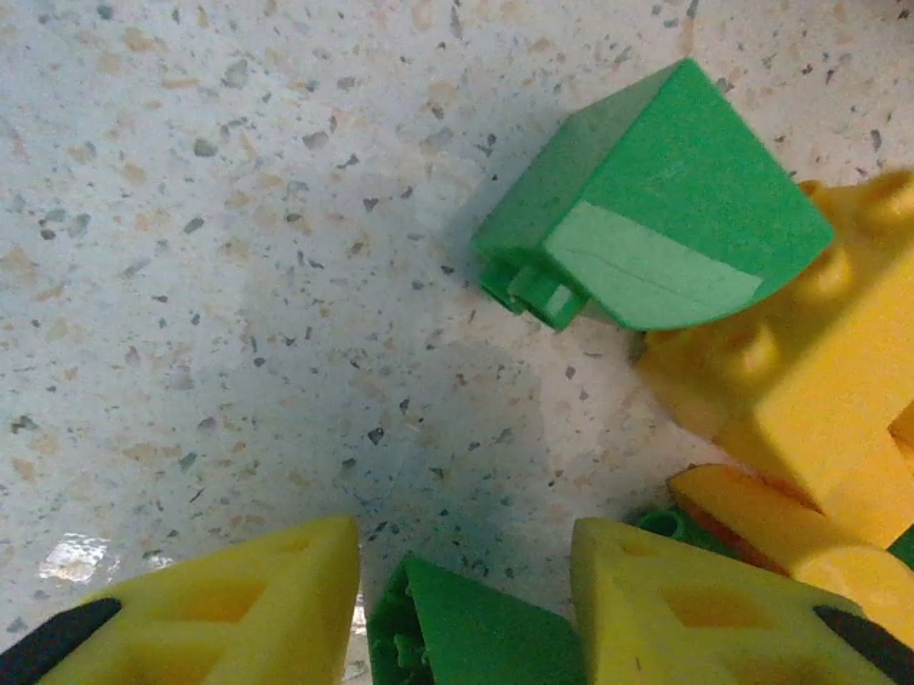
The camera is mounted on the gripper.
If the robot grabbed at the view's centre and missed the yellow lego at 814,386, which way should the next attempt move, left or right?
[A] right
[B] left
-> A
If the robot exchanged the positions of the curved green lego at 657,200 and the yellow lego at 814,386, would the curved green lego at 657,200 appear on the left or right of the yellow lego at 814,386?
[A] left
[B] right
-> B
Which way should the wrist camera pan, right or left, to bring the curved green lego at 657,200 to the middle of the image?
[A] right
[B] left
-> A
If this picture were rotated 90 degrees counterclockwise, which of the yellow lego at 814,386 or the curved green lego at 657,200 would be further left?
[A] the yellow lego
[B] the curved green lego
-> B
